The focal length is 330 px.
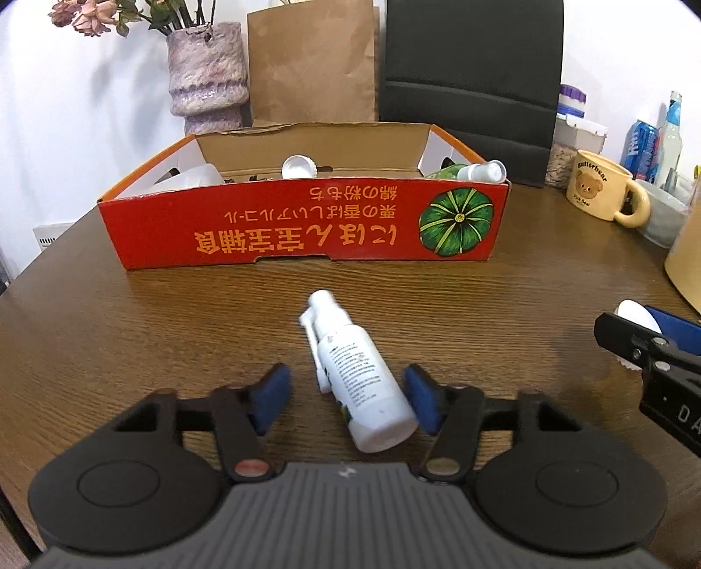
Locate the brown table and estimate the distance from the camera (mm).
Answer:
(131,315), 206 mm

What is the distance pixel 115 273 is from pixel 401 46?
431mm

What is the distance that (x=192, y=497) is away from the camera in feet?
0.151

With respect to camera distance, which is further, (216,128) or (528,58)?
(216,128)

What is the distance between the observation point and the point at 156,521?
0.038 m

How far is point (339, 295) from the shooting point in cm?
22.5

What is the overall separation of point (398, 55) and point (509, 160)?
0.217m

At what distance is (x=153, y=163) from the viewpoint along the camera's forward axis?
0.283 metres

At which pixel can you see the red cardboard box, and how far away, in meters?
(306, 228), 0.232 meters

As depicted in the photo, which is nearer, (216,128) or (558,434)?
(558,434)

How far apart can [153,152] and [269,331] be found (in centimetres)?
63.4

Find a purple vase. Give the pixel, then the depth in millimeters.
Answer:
(205, 74), 369 millimeters

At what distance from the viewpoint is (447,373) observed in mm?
174

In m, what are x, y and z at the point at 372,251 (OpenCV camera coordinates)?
(0.018, -0.032, 0.248)

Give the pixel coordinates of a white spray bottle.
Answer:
(359, 381)

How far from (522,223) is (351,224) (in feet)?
0.699

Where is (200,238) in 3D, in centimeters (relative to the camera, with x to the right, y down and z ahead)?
(-11.4, -4.2, 23.2)

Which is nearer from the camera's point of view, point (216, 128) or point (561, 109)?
point (561, 109)

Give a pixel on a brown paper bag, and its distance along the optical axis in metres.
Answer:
(311,65), 0.404 metres

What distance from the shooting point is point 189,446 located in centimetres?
13.3

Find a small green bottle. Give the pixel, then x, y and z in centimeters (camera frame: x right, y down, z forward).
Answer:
[451,171], at (8.8, -10.4, 25.8)

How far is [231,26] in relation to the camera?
0.347m

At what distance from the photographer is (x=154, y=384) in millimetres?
163
